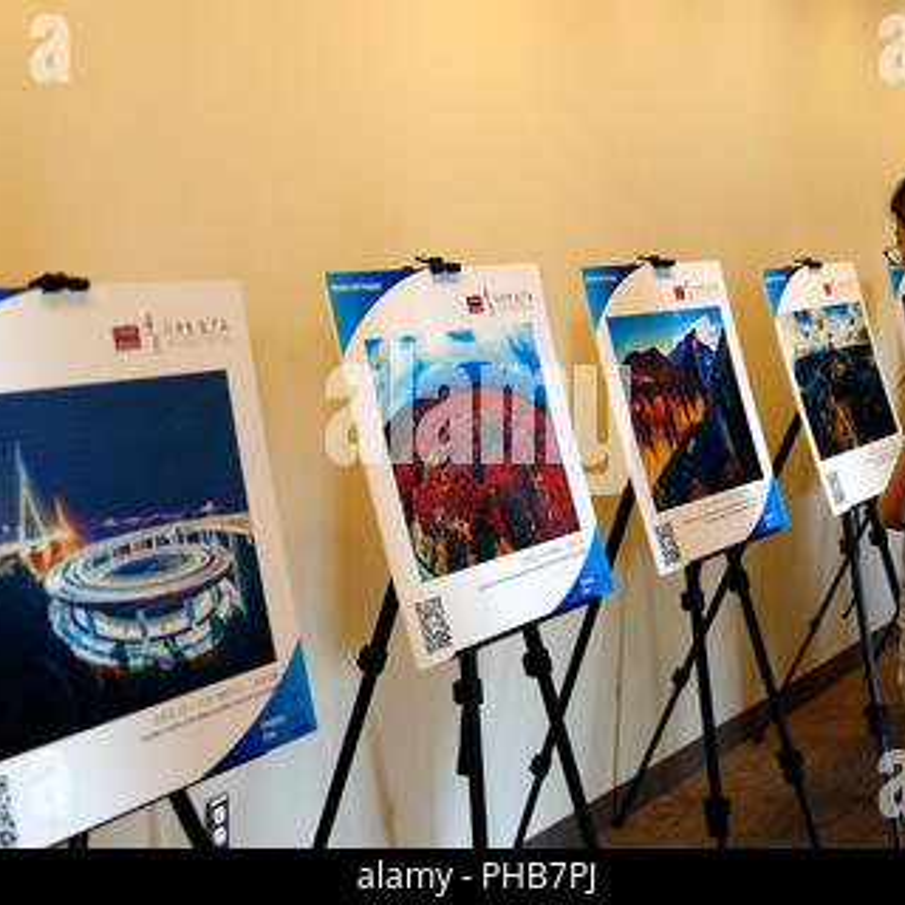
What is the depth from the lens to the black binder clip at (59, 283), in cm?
163.2
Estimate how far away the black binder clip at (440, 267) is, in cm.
225.5
